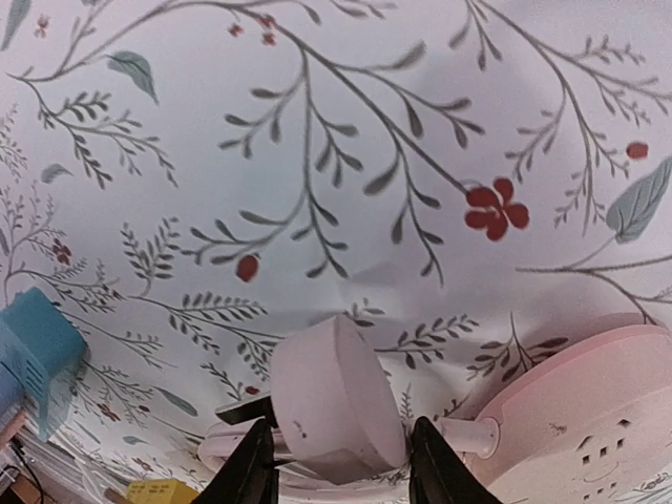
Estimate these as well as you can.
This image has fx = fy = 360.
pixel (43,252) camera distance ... 0.139 metres.
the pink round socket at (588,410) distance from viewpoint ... 0.090 metres.
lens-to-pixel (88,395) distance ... 0.187 metres.
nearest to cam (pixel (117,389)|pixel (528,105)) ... Pixel (528,105).
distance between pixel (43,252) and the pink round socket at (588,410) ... 0.241 metres.
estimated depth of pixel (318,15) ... 0.080 metres.
